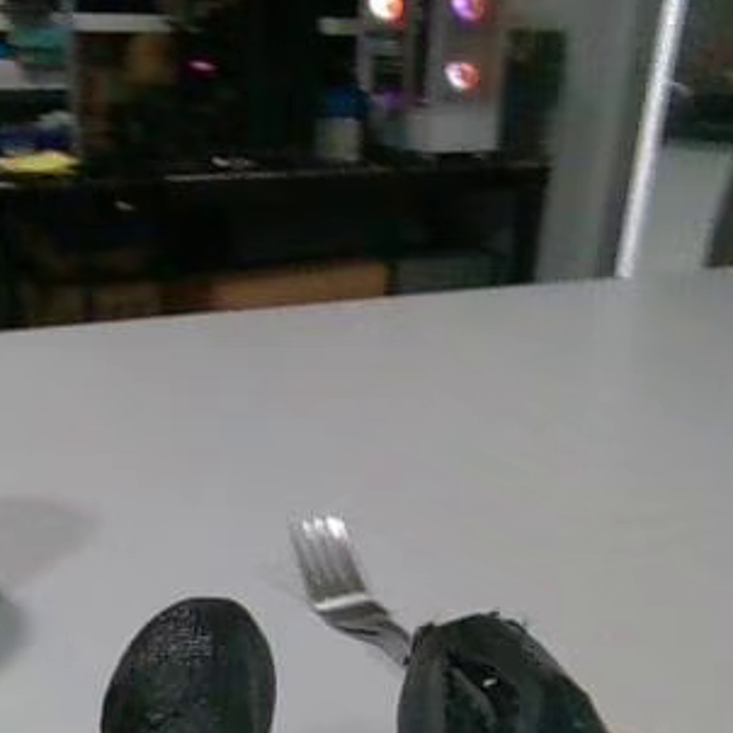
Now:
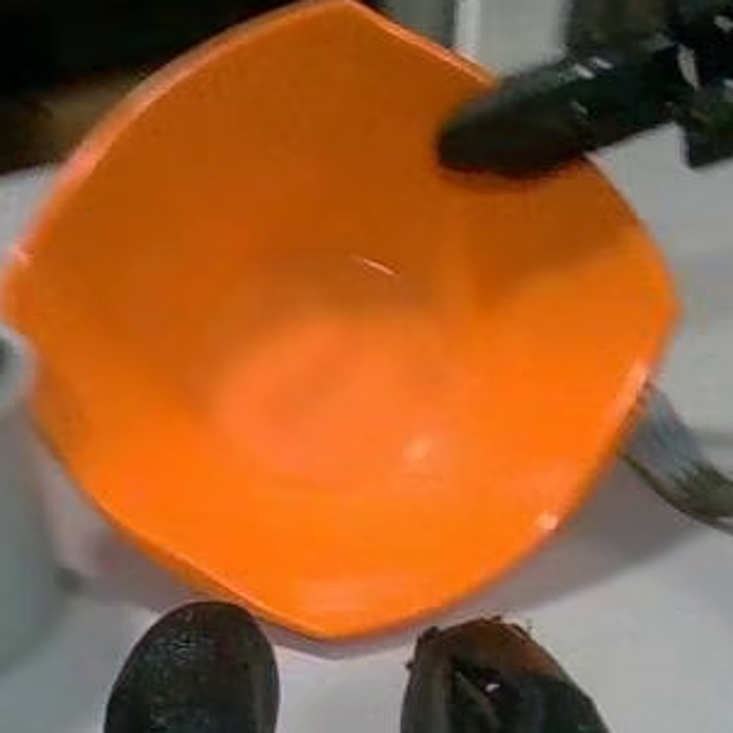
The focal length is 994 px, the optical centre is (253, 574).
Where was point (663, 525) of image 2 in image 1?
hidden
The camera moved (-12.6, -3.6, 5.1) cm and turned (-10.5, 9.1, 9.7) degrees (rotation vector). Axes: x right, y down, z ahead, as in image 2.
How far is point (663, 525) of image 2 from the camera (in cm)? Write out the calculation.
Match in image 1: hidden, so can't triangulate
Depth ≈ 33.9 cm
